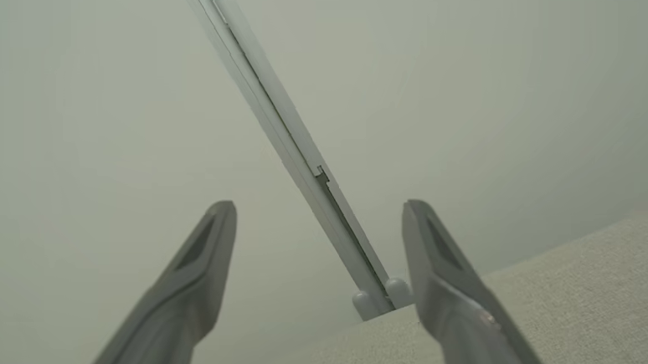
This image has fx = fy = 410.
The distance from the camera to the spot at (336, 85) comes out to 69.1 centimetres.
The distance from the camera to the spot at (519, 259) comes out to 74.5 centimetres.
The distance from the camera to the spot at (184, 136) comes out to 74.8 centimetres.
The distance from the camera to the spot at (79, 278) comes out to 86.4 centimetres.
